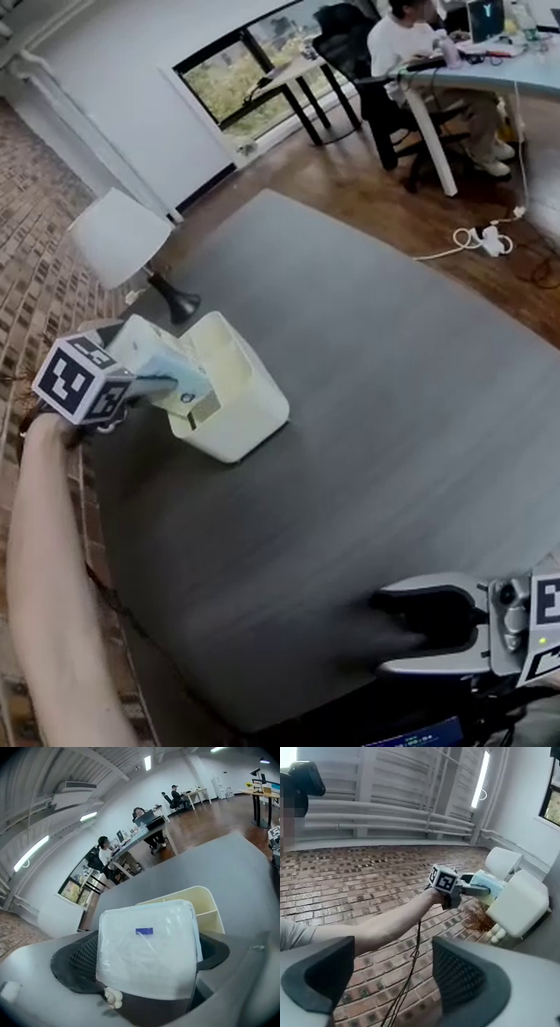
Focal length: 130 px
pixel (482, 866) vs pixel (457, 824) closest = pixel (482, 866)
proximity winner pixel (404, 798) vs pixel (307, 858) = pixel (307, 858)
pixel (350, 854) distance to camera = 1.16 m
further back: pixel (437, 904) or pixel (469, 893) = pixel (437, 904)
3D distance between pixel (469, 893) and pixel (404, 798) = 2.09 m
